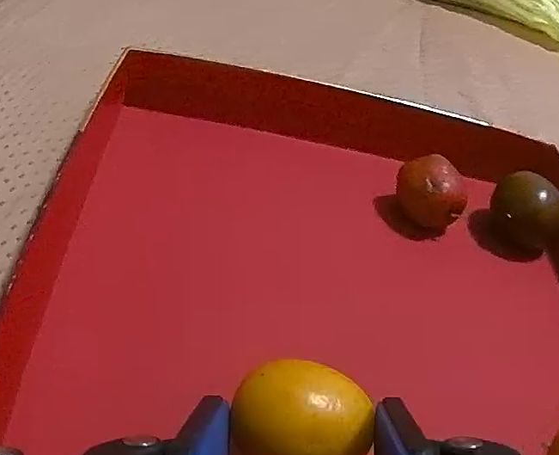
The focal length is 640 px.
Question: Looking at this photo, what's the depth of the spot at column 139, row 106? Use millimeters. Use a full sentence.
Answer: Measured from the camera, the spot at column 139, row 106 is 321 millimeters away.

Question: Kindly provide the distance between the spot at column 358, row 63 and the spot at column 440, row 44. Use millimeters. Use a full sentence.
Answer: The distance of the spot at column 358, row 63 from the spot at column 440, row 44 is about 98 millimeters.

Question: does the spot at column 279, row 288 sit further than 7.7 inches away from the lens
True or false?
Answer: true

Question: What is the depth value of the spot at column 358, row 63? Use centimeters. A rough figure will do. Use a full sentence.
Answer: The spot at column 358, row 63 is at a depth of 41 centimeters.

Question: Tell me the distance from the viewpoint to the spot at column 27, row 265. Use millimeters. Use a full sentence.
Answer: The distance from the camera to the spot at column 27, row 265 is 186 millimeters.

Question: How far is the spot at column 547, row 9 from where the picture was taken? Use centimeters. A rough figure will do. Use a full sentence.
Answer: The range from the camera to the spot at column 547, row 9 is 51 centimeters.

